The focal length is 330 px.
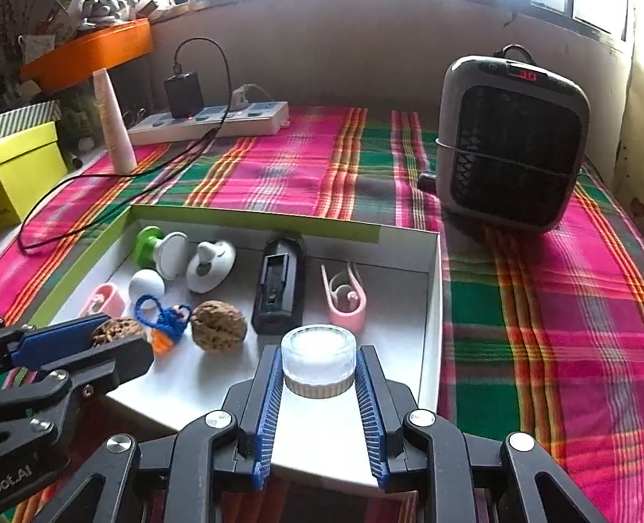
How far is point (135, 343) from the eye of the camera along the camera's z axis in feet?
0.392

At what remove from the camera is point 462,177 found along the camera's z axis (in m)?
0.231

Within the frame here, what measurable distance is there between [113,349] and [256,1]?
59.8 centimetres

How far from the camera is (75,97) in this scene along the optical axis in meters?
0.430

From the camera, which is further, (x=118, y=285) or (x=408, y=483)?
(x=118, y=285)

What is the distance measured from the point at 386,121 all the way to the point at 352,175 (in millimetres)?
174

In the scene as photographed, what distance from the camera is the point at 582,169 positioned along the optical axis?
0.349 meters

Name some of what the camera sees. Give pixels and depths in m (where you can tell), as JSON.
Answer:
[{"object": "grey heater", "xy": [513, 147], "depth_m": 0.199}, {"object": "small clear round jar", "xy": [318, 358]}]

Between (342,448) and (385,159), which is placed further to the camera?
(385,159)

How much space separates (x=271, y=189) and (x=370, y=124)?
206mm

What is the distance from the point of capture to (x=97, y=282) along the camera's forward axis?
0.704 ft

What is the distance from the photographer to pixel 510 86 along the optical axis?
17.6 cm

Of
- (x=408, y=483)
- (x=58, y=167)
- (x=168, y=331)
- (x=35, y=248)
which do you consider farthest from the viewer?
(x=58, y=167)

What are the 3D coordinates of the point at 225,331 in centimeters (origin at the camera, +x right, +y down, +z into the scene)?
(-5.0, 3.6, 16.7)

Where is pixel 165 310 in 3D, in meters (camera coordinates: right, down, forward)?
(-0.093, 0.028, 0.180)

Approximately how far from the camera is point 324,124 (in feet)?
1.405

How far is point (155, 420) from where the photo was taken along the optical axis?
0.382 feet

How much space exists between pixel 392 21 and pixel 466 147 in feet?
1.230
